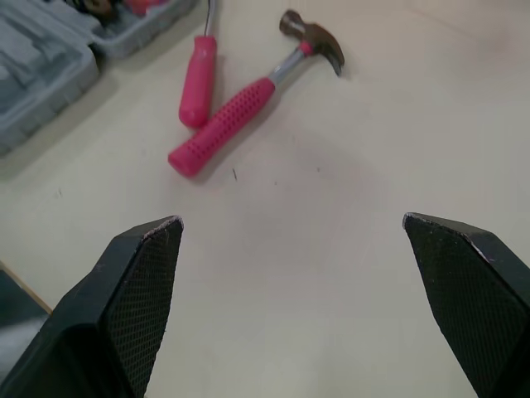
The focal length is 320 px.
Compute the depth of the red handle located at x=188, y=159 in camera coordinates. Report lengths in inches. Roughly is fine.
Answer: 9 in
